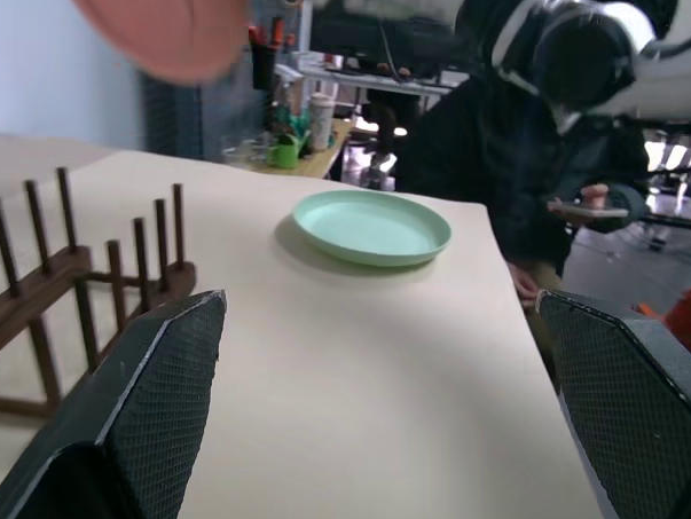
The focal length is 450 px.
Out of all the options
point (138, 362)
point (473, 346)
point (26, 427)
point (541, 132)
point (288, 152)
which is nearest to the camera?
point (138, 362)

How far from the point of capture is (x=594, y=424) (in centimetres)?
8.2

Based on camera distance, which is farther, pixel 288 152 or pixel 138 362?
pixel 288 152

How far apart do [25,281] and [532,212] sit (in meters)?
0.851

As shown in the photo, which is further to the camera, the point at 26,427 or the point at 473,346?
the point at 473,346

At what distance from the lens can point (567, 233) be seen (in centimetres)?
94.2

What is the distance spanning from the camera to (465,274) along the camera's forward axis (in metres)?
0.499

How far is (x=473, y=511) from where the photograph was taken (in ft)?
0.801

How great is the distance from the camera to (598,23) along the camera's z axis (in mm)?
294

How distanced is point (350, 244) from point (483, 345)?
0.205 m

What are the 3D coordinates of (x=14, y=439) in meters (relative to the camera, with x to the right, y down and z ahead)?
(-0.188, 0.102, 0.249)

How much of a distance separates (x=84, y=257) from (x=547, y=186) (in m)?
0.818

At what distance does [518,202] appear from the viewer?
908 millimetres

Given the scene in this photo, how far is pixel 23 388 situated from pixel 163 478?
0.907 feet

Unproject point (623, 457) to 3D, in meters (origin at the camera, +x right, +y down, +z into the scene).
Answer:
(0.046, 0.032, 0.073)

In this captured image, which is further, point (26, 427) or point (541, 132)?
point (541, 132)

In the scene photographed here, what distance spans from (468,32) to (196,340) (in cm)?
37.1

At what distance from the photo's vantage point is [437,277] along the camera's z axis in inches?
19.11

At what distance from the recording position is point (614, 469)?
7.5 cm

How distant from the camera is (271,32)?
115.3 cm

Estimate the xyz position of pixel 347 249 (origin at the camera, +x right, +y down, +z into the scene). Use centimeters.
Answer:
(0.3, -1.1, 48.3)

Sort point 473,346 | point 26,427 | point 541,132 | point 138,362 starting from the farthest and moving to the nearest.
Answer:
point 541,132, point 473,346, point 26,427, point 138,362

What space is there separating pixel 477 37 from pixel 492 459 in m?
0.318
